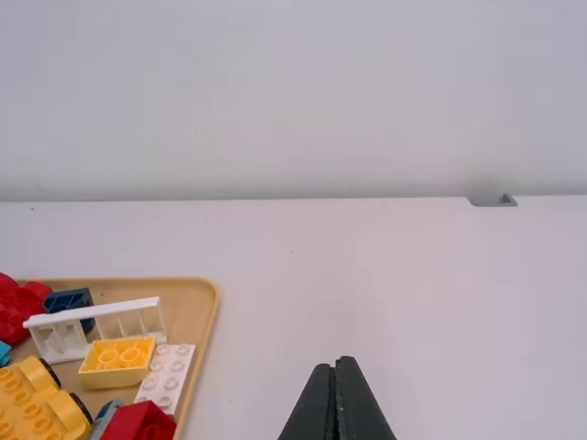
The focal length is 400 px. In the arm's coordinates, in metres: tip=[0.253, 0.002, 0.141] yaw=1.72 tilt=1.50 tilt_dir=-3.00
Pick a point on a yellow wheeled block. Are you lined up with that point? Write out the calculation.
Yellow wheeled block: pixel (40, 421)
Going straight down, the gripper lands: below the picture
Gap right in the picture ≈ -0.193 m
Gap up in the picture ≈ 0.098 m
Picture right, in the arm's axes = (cos(yaw), sin(yaw)) = (cos(1.72), sin(1.72)) = (-0.149, 0.989)
Picture up, in the arm's axes = (-sin(yaw), cos(yaw)) = (-0.989, -0.149)
Move = gap right × picture right + gap up × picture up = -0.193 × (-0.149, 0.989) + 0.098 × (-0.989, -0.149) = (-0.068, -0.205) m
New position = tip + move = (0.253, 0.002) + (-0.068, -0.205) = (0.185, -0.203) m
Distance to move = √((-0.068)² + (-0.205)²) = 0.216 m
Lined up (within 0.02 m)? 0.216 ≥ 0.02, so no
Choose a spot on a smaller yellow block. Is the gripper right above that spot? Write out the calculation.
Smaller yellow block: pixel (118, 364)
Going straight down, the gripper lands: below the picture
Gap right in the picture ≈ -0.162 m
Gap up in the picture ≈ 0.144 m
Picture right, in the arm's axes = (cos(yaw), sin(yaw)) = (cos(1.72), sin(1.72)) = (-0.149, 0.989)
Picture up, in the arm's axes = (-sin(yaw), cos(yaw)) = (-0.989, -0.149)
Move = gap right × picture right + gap up × picture up = -0.162 × (-0.149, 0.989) + 0.144 × (-0.989, -0.149) = (-0.118, -0.182) m
New position = tip + move = (0.253, 0.002) + (-0.118, -0.182) = (0.135, -0.180) m
Distance to move = √((-0.118)² + (-0.182)²) = 0.217 m
Lined up (within 0.02 m)? 0.217 ≥ 0.02, so no
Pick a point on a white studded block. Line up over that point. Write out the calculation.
White studded block: pixel (164, 379)
Going straight down, the gripper lands: below the picture
Gap right in the picture ≈ -0.128 m
Gap up in the picture ≈ 0.139 m
Picture right, in the arm's axes = (cos(yaw), sin(yaw)) = (cos(1.72), sin(1.72)) = (-0.149, 0.989)
Picture up, in the arm's axes = (-sin(yaw), cos(yaw)) = (-0.989, -0.149)
Move = gap right × picture right + gap up × picture up = -0.128 × (-0.149, 0.989) + 0.139 × (-0.989, -0.149) = (-0.118, -0.147) m
New position = tip + move = (0.253, 0.002) + (-0.118, -0.147) = (0.135, -0.145) m
Distance to move = √((-0.118)² + (-0.147)²) = 0.189 m
Lined up before the move (within 0.02 m)? 0.189 ≥ 0.02, so no
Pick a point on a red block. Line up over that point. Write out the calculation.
Red block: pixel (135, 434)
Going straight down, the gripper lands: below the picture
Gap right in the picture ≈ -0.121 m
Gap up in the picture ≈ 0.082 m
Picture right, in the arm's axes = (cos(yaw), sin(yaw)) = (cos(1.72), sin(1.72)) = (-0.149, 0.989)
Picture up, in the arm's axes = (-sin(yaw), cos(yaw)) = (-0.989, -0.149)
Move = gap right × picture right + gap up × picture up = -0.121 × (-0.149, 0.989) + 0.082 × (-0.989, -0.149) = (-0.063, -0.132) m
New position = tip + move = (0.253, 0.002) + (-0.063, -0.132) = (0.190, -0.130) m
Distance to move = √((-0.063)² + (-0.132)²) = 0.146 m
Lined up before the move (within 0.02 m)? 0.146 ≥ 0.02, so no
